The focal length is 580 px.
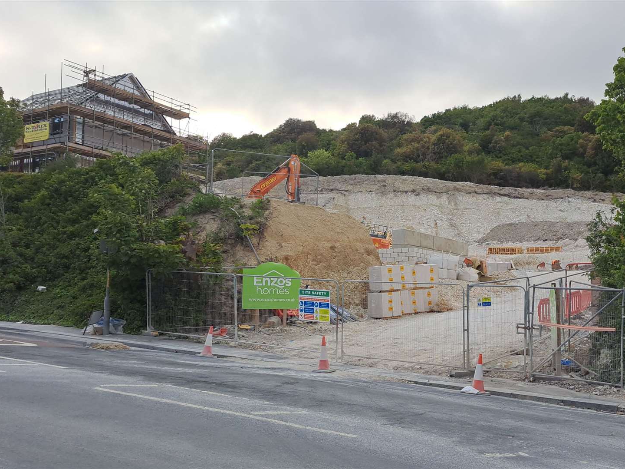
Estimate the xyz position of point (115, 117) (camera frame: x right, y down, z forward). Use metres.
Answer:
(-14.22, -8.46, 41.99)

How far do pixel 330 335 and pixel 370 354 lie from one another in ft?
10.7

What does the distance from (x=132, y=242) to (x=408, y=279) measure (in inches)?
401

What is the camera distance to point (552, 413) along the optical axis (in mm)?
9448

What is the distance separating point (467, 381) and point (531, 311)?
208 centimetres

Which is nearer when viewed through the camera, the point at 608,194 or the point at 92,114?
the point at 92,114

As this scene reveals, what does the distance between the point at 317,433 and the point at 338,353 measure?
8872mm

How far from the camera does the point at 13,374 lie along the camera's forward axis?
399 inches

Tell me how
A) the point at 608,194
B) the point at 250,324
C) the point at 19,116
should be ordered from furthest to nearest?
the point at 608,194, the point at 19,116, the point at 250,324

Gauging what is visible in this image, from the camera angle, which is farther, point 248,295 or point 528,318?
point 248,295

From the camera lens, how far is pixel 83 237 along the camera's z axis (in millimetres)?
26223

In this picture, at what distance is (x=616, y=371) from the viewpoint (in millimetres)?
11417

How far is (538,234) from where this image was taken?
57768mm

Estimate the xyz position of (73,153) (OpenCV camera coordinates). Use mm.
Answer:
(-16219, -5523, 39555)

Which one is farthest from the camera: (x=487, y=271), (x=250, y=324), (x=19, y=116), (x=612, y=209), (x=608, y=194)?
(x=608, y=194)

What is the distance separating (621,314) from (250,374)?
7.44 meters

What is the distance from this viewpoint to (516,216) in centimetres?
6486

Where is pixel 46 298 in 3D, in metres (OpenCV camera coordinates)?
(-10.71, 2.60, 23.47)

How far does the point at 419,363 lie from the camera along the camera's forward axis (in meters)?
13.5

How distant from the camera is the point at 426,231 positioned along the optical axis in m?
61.6

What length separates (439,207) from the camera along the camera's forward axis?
6614 cm

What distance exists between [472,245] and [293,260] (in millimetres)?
36808

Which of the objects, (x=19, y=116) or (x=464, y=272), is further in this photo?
(x=19, y=116)
